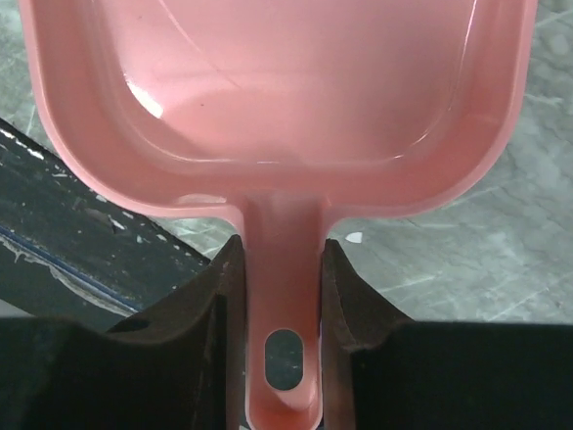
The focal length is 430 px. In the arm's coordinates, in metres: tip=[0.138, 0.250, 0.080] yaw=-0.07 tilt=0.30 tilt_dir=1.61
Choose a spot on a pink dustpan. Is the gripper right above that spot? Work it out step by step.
Pink dustpan: pixel (280, 96)
Where the gripper would land: (287, 246)
Offset right in the image ≈ -0.003 m
Offset up in the image ≈ 0.046 m
Image right, in the arm's axes = (cos(yaw), sin(yaw)) = (cos(-0.07), sin(-0.07)) = (0.998, -0.070)
Image up, in the arm's axes = (-sin(yaw), cos(yaw)) = (0.070, 0.998)
Move = offset right × image right + offset up × image up = -0.003 × (0.998, -0.070) + 0.046 × (0.070, 0.998) = (0.000, 0.046) m
Goal = tip + move = (0.138, 0.250) + (0.000, 0.046) = (0.138, 0.296) m
Distance to move = √(0.000² + 0.046²) = 0.046 m
Lined up (within 0.02 m)? 0.046 ≥ 0.02, so no
